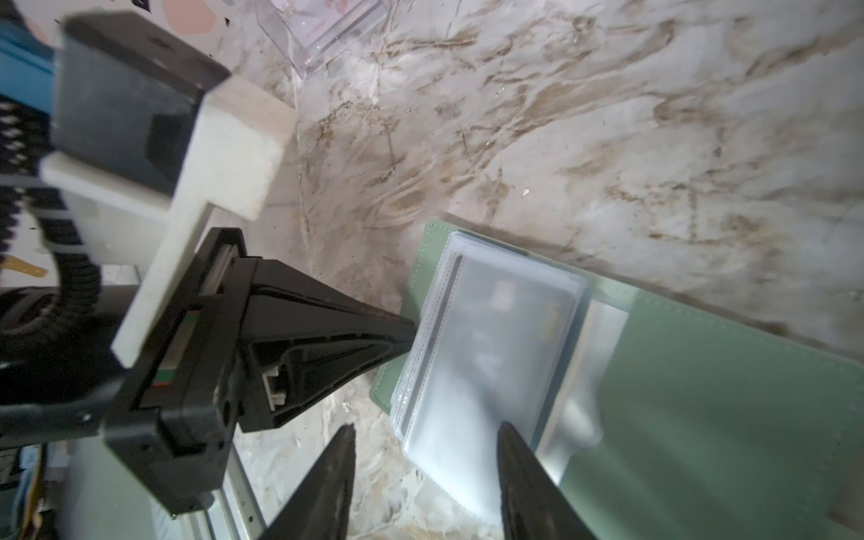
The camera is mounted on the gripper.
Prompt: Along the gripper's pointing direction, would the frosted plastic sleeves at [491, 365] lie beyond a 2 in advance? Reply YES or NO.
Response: NO

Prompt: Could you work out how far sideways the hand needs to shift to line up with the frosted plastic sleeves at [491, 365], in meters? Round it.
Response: Something like 0.03 m to the right.

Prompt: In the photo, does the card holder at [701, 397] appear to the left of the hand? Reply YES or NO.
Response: NO

